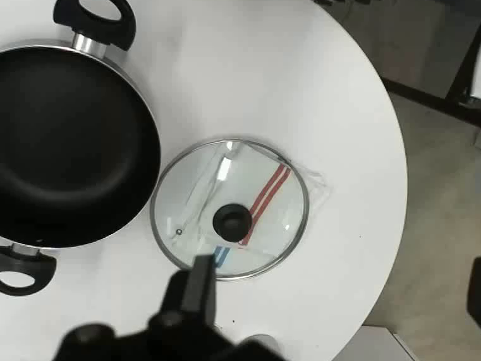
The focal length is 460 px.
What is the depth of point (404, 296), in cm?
195.5
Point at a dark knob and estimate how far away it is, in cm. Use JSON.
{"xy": [231, 217], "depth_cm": 72.7}
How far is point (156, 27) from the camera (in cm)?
60.0
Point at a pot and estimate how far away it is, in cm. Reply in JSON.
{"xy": [46, 141], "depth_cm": 62.8}
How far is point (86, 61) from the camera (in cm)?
58.1
